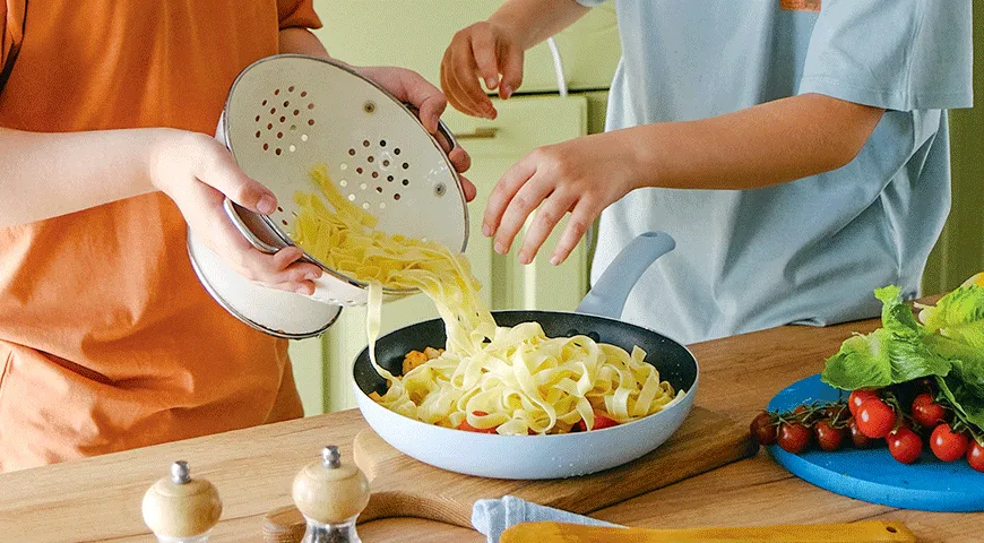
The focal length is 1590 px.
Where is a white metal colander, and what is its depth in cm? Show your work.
Location: (351, 151)
Endpoints: (229, 94), (466, 239)
Span in the image = √((466 − 229)² + (239 − 94)²) = 278 px
Real span ≈ 24.4 cm
Distance = focal length × real span ÷ span in the image = 1590 × 24.4 ÷ 278 = 139.6 cm
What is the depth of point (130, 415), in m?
1.412
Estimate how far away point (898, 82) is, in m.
1.382
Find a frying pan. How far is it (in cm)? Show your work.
Location: (543, 446)
Endpoints: (380, 436), (685, 347)
Span in the image = √((685 − 380)² + (436 − 347)²) = 318 px
Real span ≈ 24.0 cm
Distance = focal length × real span ÷ span in the image = 1590 × 24.0 ÷ 318 = 120.0 cm
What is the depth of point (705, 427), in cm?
126.6
